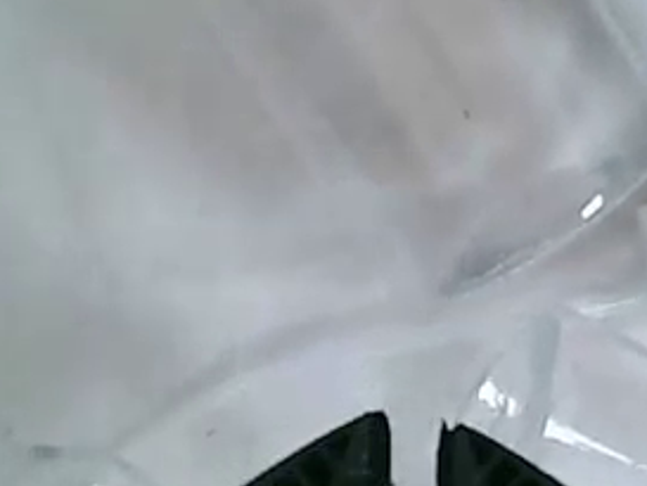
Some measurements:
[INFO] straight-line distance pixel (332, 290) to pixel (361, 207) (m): 0.013
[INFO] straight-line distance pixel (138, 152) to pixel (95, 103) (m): 0.009
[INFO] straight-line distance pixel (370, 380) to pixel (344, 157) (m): 0.034
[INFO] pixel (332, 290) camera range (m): 0.161
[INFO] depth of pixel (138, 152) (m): 0.161
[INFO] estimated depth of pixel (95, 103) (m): 0.161
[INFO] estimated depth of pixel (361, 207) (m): 0.160
